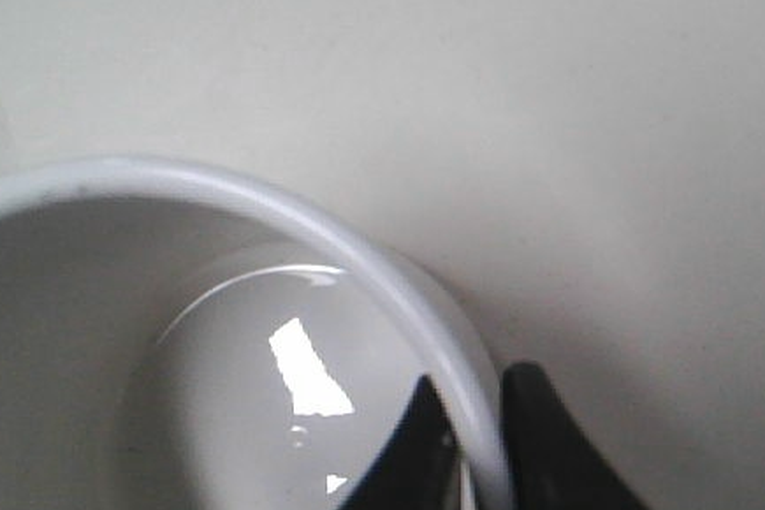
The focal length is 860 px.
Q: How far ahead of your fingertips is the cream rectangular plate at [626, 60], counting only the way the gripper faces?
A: 9.8 centimetres along the approach axis.
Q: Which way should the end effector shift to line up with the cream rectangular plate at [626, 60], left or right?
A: Right!
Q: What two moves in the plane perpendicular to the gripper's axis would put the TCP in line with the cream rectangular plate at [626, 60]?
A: Shift 3.1 centimetres to the right and 3.1 centimetres up.
